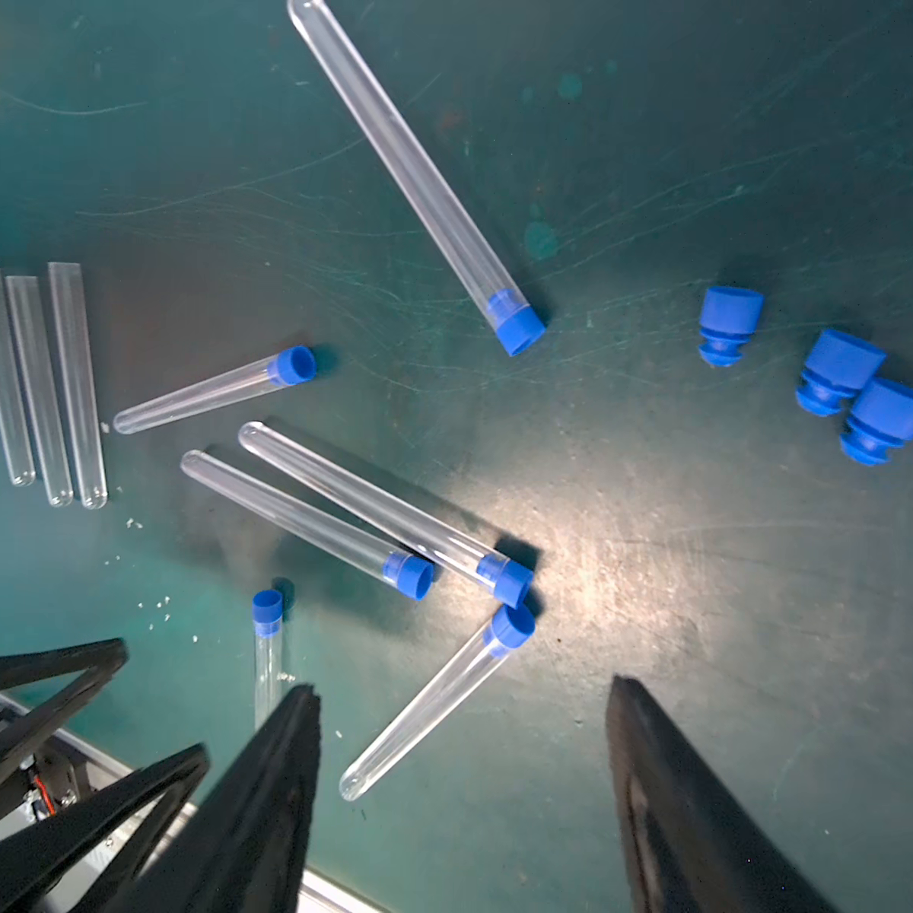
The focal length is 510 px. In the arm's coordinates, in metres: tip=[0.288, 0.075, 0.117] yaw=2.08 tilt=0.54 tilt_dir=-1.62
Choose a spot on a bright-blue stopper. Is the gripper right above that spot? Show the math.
Bright-blue stopper: at (734, 306)
Going straight down, the gripper lands at: (591, 518)
Offset right in the image ~ 0.040 m
Offset up in the image ~ 0.072 m
Image right, in the arm's axes = (cos(yaw), sin(yaw)) = (cos(2.08), sin(2.08)) = (-0.487, 0.873)
Image up, in the arm's axes = (-sin(yaw), cos(yaw)) = (-0.873, -0.487)
Move = offset right * image right + offset up * image up = 0.040 * (-0.487, 0.873) + 0.072 * (-0.873, -0.487) = (-0.082, 0.000) m
Goal = tip + move = (0.288, 0.075) + (-0.082, 0.000) = (0.206, 0.075) m
Distance to move = sqrt((-0.082)**2 + 0.000**2) = 0.082 m
Lined up (within 0.02 m)? 0.082 >= 0.02, so no
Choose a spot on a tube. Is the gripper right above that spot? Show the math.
Tube: at (455, 233)
Going straight down, the gripper lands at: (591, 518)
Offset right in the image ~ -0.055 m
Offset up in the image ~ 0.098 m
Image right, in the arm's axes = (cos(yaw), sin(yaw)) = (cos(2.08), sin(2.08)) = (-0.487, 0.873)
Image up, in the arm's axes = (-sin(yaw), cos(yaw)) = (-0.873, -0.487)
Move = offset right * image right + offset up * image up = -0.055 * (-0.487, 0.873) + 0.098 * (-0.873, -0.487) = (-0.059, -0.096) m
Goal = tip + move = (0.288, 0.075) + (-0.059, -0.096) = (0.229, -0.021) m
Distance to move = sqrt((-0.059)**2 + (-0.096)**2) = 0.113 m
Lined up (within 0.02 m)? 0.113 >= 0.02, so no
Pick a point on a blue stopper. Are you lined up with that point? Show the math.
Blue stopper: at (841, 366)
Going straight down, the gripper lands at: (591, 518)
Offset right in the image ~ 0.068 m
Offset up in the image ~ 0.057 m
Image right, in the arm's axes = (cos(yaw), sin(yaw)) = (cos(2.08), sin(2.08)) = (-0.487, 0.873)
Image up, in the arm's axes = (-sin(yaw), cos(yaw)) = (-0.873, -0.487)
Move = offset right * image right + offset up * image up = 0.068 * (-0.487, 0.873) + 0.057 * (-0.873, -0.487) = (-0.083, 0.032) m
Goal = tip + move = (0.288, 0.075) + (-0.083, 0.032) = (0.205, 0.107) m
Distance to move = sqrt((-0.083)**2 + 0.032**2) = 0.089 m
Lined up (within 0.02 m)? 0.089 >= 0.02, so no
